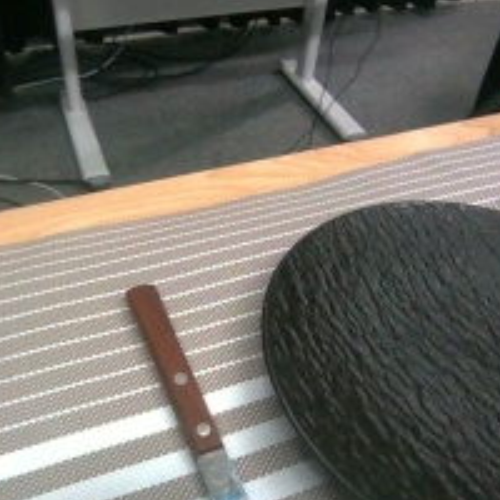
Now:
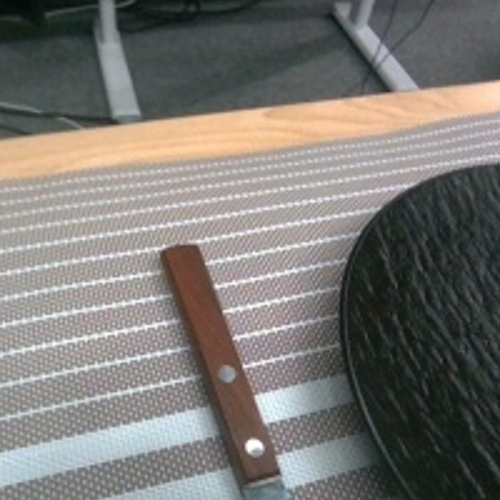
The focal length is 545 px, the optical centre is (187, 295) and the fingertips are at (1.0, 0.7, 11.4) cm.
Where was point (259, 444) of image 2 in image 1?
[206, 426]
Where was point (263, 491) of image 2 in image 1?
[211, 460]
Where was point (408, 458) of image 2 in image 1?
[313, 424]
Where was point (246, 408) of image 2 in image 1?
[196, 402]
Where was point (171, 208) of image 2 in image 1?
[133, 258]
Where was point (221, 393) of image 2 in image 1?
[176, 393]
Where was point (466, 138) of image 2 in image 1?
[369, 184]
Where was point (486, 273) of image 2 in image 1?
[378, 288]
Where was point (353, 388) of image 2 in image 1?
[272, 380]
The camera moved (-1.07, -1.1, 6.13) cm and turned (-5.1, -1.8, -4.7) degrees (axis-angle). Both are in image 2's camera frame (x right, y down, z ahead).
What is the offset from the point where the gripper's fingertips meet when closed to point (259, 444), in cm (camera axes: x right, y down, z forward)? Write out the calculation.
Match in image 1: (206, 426)
Lens distortion: small
With the camera's turn undone = (206, 426) rotated by (5.1, 1.8, 4.7) degrees = (214, 378)
Shift in y = 378 - 444 = -66 px
Pixels from centre = 378 - 295 = 83 px
Depth = (focal length * move down - pixels from centre * move ahead) / shift = (545 * (-1.1) - 83 * 6.13) / (-66) = (-599.5 - 508.79) / (-66) = -1108.29 / (-66) = 16.8 cm
Right of the camera = (x - centre x) * depth / focal length = (259 - 187) * 16.8 / 545 = 2.2 cm
Down from the camera = (y - centre y) * depth / focal length = (444 - 295) * 16.8 / 545 = 4.6 cm
From the fingertips = (right, down, depth) - fingertips = (2.2, 4.6, 16.8) - (1.0, 0.7, 11.4) = (1.2, 3.9, 5.4) cm
Would the fingertips close on that exact spot? no
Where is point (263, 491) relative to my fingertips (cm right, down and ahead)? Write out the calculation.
Match in image 1: (211, 460)
Lens distortion: small
With the camera's turn undone = (211, 460) rotated by (5.1, 1.8, 4.7) degrees = (216, 411)
Shift in y = 411 - 491 = -80 px
Pixels from centre = 411 - 295 = 116 px
Depth = (focal length * move down - pixels from centre * move ahead) / shift = (545 * (-1.1) - 116 * 6.13) / (-80) = (-599.5 - 711.08) / (-80) = -1310.58 / (-80) = 16.4 cm
Right of the camera = (x - centre x) * depth / focal length = (263 - 187) * 16.4 / 545 = 2.3 cm
Down from the camera = (y - centre y) * depth / focal length = (491 - 295) * 16.4 / 545 = 5.9 cm
From the fingertips = (right, down, depth) - fingertips = (2.3, 5.9, 16.4) - (1.0, 0.7, 11.4) = (1.3, 5.2, 5.0) cm
Would the fingertips close on that exact spot? no
